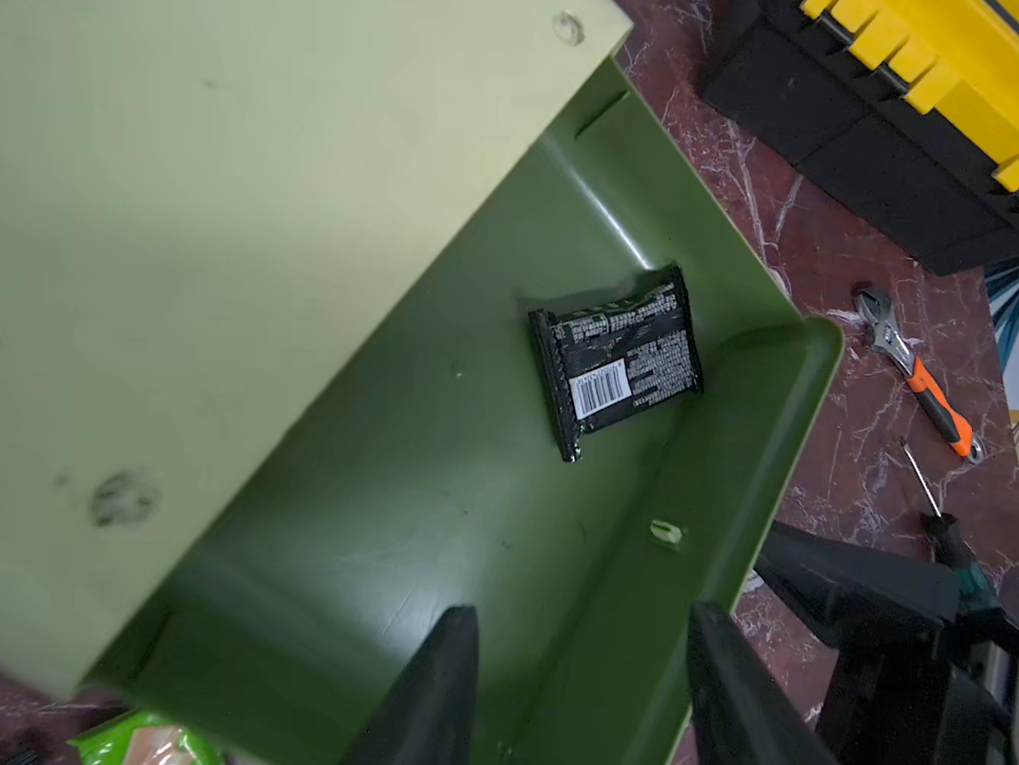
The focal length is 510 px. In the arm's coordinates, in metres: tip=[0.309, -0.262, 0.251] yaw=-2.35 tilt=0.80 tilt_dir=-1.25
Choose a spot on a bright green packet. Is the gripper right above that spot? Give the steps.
Bright green packet: at (101, 747)
Where the gripper would land: (469, 551)
Gap right in the picture ~ -0.129 m
Gap up in the picture ~ -0.088 m
Picture right, in the arm's axes = (cos(yaw), sin(yaw)) = (cos(-2.35), sin(-2.35)) = (-0.703, -0.711)
Picture up, in the arm's axes = (-sin(yaw), cos(yaw)) = (0.711, -0.703)
Move = gap right * picture right + gap up * picture up = -0.129 * (-0.703, -0.711) + (-0.088) * (0.711, -0.703) = (0.028, 0.154) m
Target = tip + move = (0.309, -0.262) + (0.028, 0.154) = (0.337, -0.108) m
Distance to move = sqrt(0.028**2 + 0.154**2) = 0.157 m
Lined up (within 0.02 m)? 0.157 >= 0.02, so no
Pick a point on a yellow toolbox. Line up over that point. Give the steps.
Yellow toolbox: at (928, 27)
Where the gripper would land: (469, 551)
Gap right in the picture ~ 0.277 m
Gap up in the picture ~ 0.283 m
Picture right, in the arm's axes = (cos(yaw), sin(yaw)) = (cos(-2.35), sin(-2.35)) = (-0.703, -0.711)
Picture up, in the arm's axes = (-sin(yaw), cos(yaw)) = (0.711, -0.703)
Move = gap right * picture right + gap up * picture up = 0.277 * (-0.703, -0.711) + 0.283 * (0.711, -0.703) = (0.006, -0.396) m
Target = tip + move = (0.309, -0.262) + (0.006, -0.396) = (0.315, -0.658) m
Distance to move = sqrt(0.006**2 + (-0.396)**2) = 0.396 m
Lined up already (within 0.02 m)? 0.396 >= 0.02, so no
